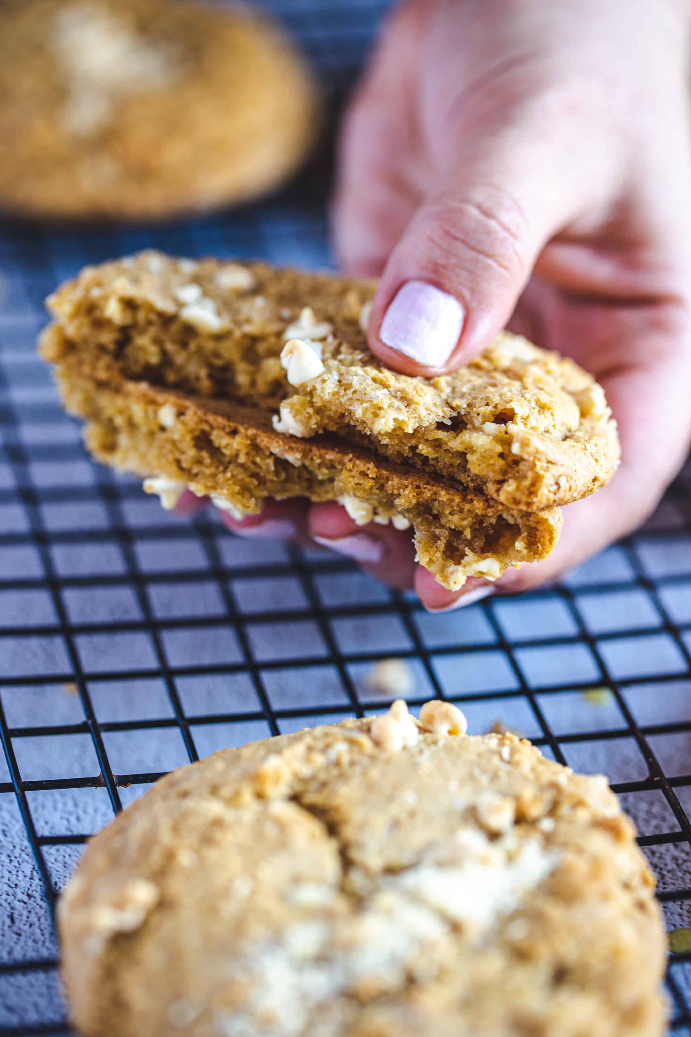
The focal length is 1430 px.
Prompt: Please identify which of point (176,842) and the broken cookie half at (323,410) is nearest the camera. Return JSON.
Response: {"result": "point (176,842)"}

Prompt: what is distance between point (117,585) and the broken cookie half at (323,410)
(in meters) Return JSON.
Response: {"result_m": 0.066}

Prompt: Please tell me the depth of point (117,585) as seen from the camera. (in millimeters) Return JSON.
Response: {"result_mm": 259}

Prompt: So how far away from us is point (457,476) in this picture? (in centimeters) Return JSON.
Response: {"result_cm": 21.2}

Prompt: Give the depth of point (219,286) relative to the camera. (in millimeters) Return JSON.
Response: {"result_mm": 239}

